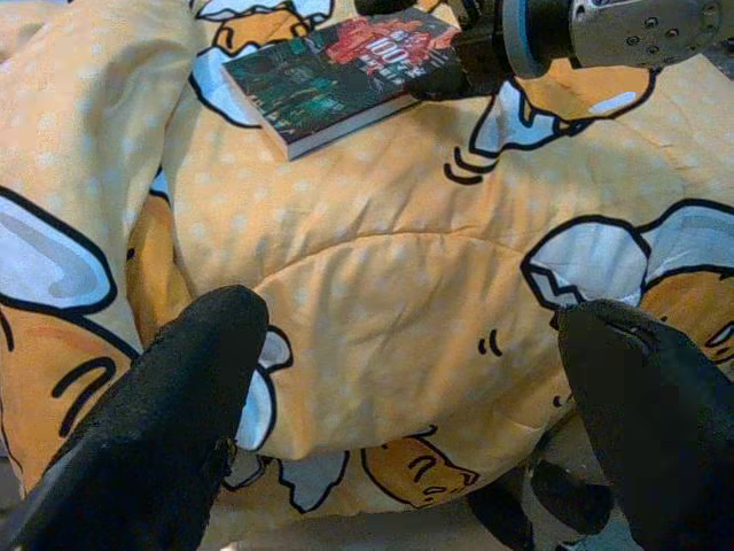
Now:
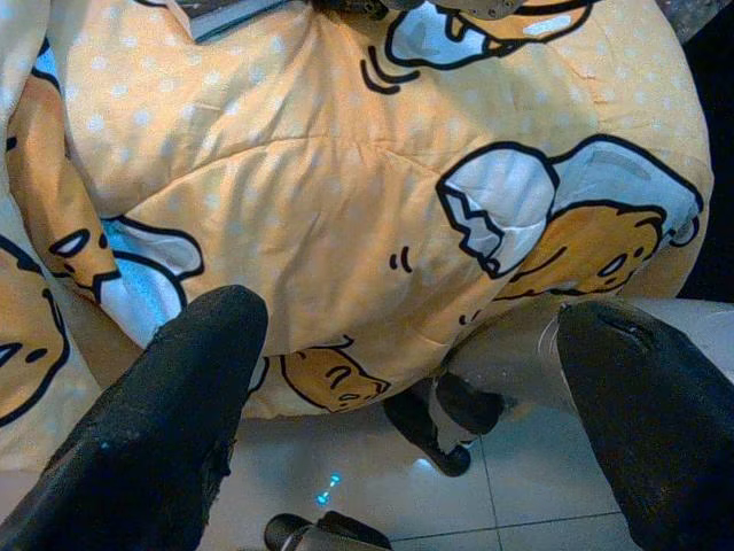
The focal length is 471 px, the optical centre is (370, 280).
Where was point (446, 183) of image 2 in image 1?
[531, 261]
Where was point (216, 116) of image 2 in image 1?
[304, 217]
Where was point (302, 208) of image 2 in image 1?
[388, 296]
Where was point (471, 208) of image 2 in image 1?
[559, 284]
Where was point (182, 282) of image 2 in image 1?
[271, 375]
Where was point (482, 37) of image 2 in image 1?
[551, 119]
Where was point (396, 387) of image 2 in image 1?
[485, 478]
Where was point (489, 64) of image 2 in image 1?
[561, 145]
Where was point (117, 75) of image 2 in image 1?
[217, 187]
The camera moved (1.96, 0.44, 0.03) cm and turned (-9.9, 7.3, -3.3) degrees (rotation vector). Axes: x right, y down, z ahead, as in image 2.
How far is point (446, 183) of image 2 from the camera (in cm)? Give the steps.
Match in image 1: (531, 261)
Lens distortion: small
Corrected for the turn = (531, 261) rotated by (9.9, -7.3, 3.3) degrees = (472, 188)
Disparity in x = 472 − 446 = 26 px
Pixels from centre = 472 − 370 = 102 px
Depth = (focal length × move right − pixels from centre × move ahead) / disparity = (471 × 1.96 − 102 × 0.03) / 26 = (923.16 − 3.06) / 26 = 920.1 / 26 = 35.4 cm
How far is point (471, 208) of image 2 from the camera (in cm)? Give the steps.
Match in image 1: (559, 284)
Lens distortion: small
Corrected for the turn = (559, 284) rotated by (9.9, -7.3, 3.3) degrees = (496, 212)
Disparity in x = 496 − 471 = 25 px
Pixels from centre = 496 − 370 = 126 px
Depth = (focal length × move right − pixels from centre × move ahead) / disparity = (471 × 1.96 − 126 × 0.03) / 25 = (923.16 − 3.78) / 25 = 919.38 / 25 = 36.8 cm
